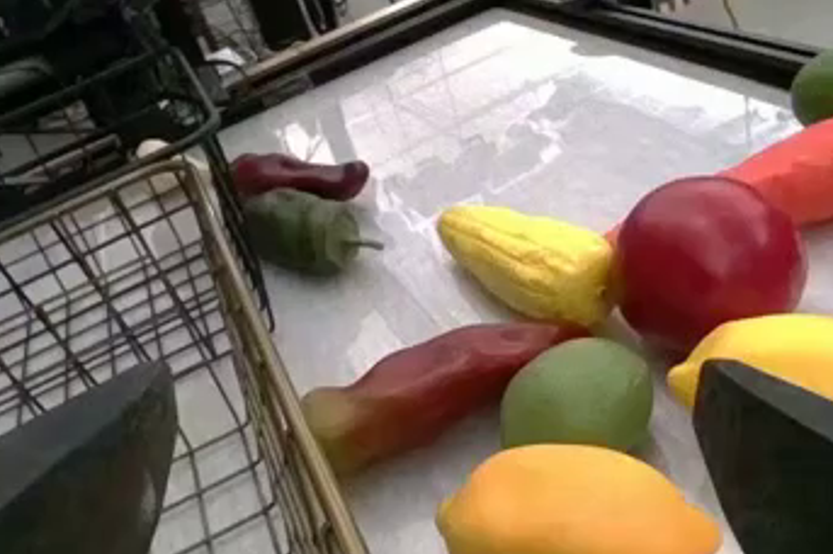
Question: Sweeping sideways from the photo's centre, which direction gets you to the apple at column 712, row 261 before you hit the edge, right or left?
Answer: Right.

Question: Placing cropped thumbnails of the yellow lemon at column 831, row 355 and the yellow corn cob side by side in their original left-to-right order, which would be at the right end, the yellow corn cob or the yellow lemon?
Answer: The yellow lemon.

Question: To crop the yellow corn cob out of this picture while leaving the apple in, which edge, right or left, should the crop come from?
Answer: Left.

